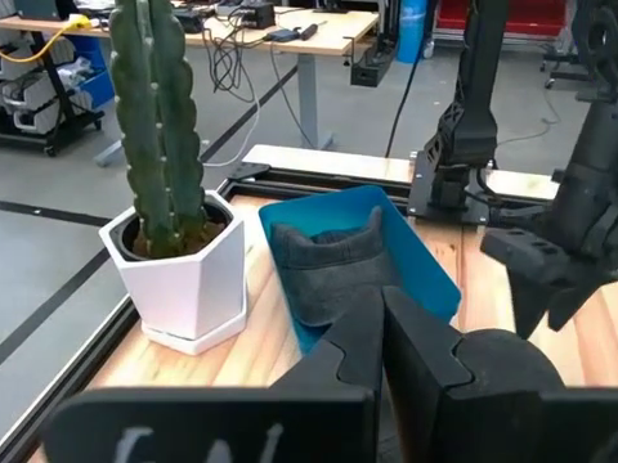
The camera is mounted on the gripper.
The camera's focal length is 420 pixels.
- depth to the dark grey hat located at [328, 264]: 0.501 meters
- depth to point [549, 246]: 0.293 meters
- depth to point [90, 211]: 2.393 meters
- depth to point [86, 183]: 2.640 meters
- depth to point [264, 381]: 0.459 meters
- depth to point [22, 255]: 2.121 meters
